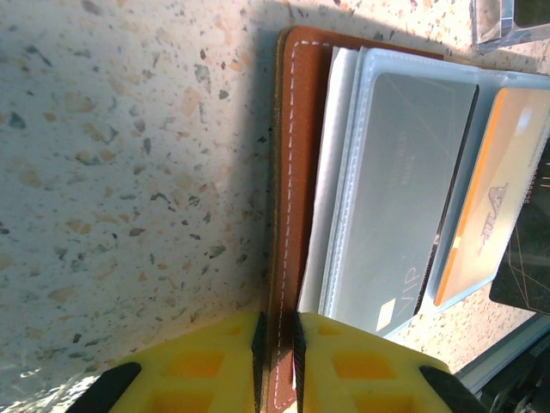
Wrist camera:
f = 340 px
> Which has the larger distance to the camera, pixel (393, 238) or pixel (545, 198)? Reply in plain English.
Between pixel (393, 238) and pixel (545, 198), the one lying at greater depth is pixel (545, 198).
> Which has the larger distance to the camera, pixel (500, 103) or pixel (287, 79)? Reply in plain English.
Between pixel (500, 103) and pixel (287, 79), the one lying at greater depth is pixel (500, 103).
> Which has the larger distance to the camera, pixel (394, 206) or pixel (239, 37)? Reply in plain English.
Between pixel (394, 206) and pixel (239, 37), the one lying at greater depth is pixel (394, 206).
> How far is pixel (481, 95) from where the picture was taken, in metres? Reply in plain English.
The camera is separated from pixel (481, 95) by 0.100 metres.
